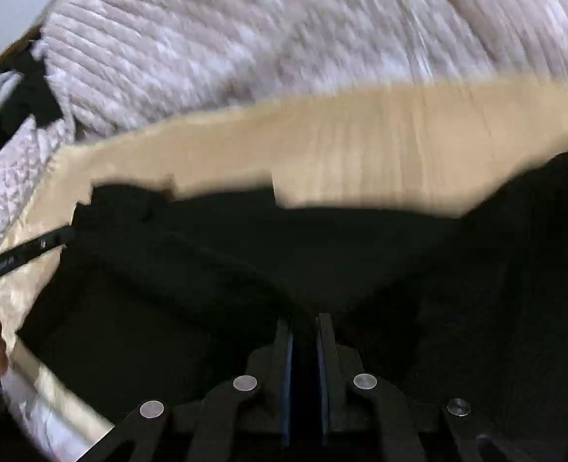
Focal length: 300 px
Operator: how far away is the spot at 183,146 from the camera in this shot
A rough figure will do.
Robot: 42 centimetres.
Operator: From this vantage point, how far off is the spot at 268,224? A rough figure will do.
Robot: 23 centimetres.
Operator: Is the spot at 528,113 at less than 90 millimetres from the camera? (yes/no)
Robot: No.
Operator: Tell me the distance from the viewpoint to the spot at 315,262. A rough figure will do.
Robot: 18 centimetres.
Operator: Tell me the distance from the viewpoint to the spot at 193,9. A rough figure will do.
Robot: 40 centimetres.
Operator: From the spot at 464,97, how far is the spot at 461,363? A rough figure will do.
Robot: 30 centimetres.
